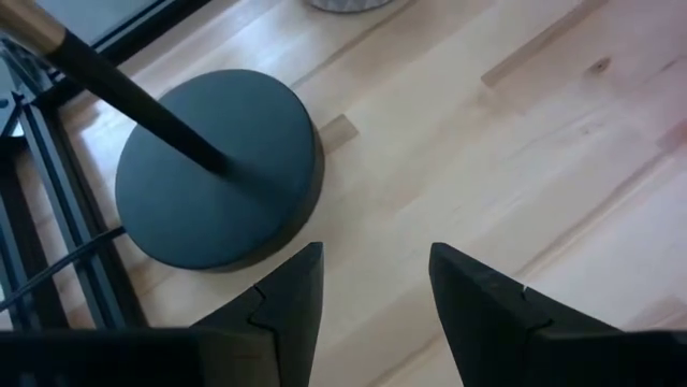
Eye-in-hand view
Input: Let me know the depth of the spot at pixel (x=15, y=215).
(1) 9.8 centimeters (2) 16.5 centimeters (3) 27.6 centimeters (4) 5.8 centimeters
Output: 3
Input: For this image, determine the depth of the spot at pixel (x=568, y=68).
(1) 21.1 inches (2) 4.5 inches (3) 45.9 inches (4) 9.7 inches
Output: 4
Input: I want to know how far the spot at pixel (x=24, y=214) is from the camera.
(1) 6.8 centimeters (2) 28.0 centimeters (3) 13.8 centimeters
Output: 2
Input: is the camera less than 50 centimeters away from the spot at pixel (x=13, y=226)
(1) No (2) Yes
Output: 2
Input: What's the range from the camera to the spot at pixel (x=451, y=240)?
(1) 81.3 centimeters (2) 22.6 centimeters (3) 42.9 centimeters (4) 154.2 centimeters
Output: 2
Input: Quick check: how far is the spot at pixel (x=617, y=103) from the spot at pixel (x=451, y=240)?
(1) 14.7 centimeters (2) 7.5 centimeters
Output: 1
